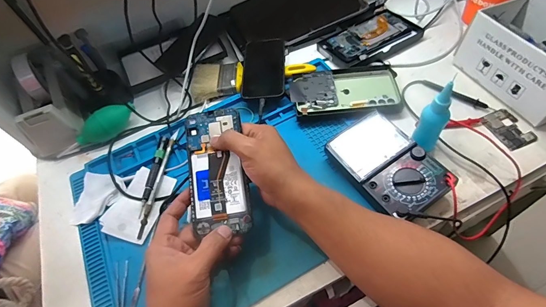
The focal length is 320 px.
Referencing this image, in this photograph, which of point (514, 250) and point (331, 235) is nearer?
point (331, 235)

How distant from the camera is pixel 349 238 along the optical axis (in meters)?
0.346

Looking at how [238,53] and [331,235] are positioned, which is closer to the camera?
[331,235]

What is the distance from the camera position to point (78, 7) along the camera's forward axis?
1.834 ft

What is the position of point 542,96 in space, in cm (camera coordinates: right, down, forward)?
(38.2, -8.0, 45.0)

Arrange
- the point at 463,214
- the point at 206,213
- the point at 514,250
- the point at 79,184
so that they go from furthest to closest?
the point at 514,250 → the point at 79,184 → the point at 463,214 → the point at 206,213

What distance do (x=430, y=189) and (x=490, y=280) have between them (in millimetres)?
117

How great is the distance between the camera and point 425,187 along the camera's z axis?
1.322 feet

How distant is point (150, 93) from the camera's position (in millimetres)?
606

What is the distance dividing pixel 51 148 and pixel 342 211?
49.4 cm

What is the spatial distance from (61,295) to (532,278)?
1.276m

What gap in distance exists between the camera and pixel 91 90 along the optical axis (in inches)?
20.71

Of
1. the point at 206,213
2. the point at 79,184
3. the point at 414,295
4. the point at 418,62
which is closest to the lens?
the point at 414,295

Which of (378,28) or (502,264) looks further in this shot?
(502,264)

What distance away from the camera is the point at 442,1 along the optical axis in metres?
0.679

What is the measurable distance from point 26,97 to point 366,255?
577mm

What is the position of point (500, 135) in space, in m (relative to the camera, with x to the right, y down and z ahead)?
(0.341, -0.028, 0.477)

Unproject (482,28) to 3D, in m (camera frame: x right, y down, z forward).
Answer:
(0.328, -0.196, 0.499)

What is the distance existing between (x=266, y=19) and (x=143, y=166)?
40.4cm

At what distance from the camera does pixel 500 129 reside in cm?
48.2

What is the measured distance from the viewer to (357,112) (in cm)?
51.8

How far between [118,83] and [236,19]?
28.5 centimetres

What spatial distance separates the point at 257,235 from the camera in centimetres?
42.9
